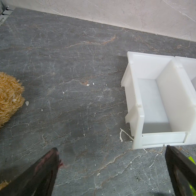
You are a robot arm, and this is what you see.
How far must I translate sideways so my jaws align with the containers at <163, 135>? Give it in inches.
The side-to-side move that centers the gripper on the containers at <163, 135> is 3.6 inches to the right.
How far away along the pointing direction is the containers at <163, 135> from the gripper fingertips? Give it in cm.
Moving straight along its axis, the tool tip reaches the level of the containers at <163, 135> after 8.6 centimeters.
